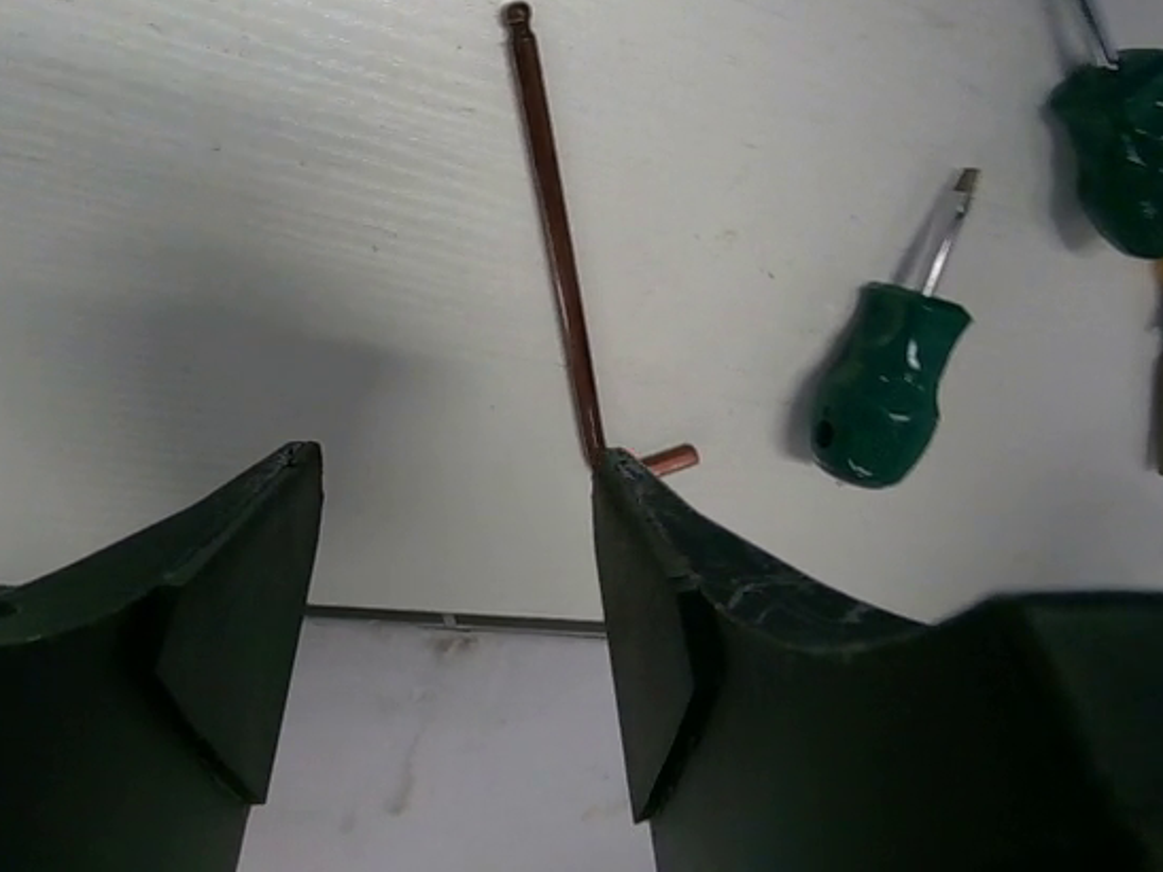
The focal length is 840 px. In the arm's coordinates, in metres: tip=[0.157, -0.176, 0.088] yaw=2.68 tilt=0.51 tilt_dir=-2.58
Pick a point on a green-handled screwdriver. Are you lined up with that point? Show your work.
Green-handled screwdriver: pixel (873, 421)
Where the gripper would land: (379, 307)
Offset right in the image ≈ 0.137 m
Offset up in the image ≈ -0.038 m
Image right, in the arm's axes = (cos(yaw), sin(yaw)) = (cos(2.68), sin(2.68)) = (-0.895, 0.445)
Image up, in the arm's axes = (-sin(yaw), cos(yaw)) = (-0.445, -0.895)
Move = offset right × image right + offset up × image up = 0.137 × (-0.895, 0.445) + (-0.038) × (-0.445, -0.895) = (-0.106, 0.095) m
Goal = tip + move = (0.157, -0.176) + (-0.106, 0.095) = (0.051, -0.081) m
Distance to move = √((-0.106)² + 0.095²) = 0.142 m
Lined up (within 0.02 m)? 0.142 ≥ 0.02, so no
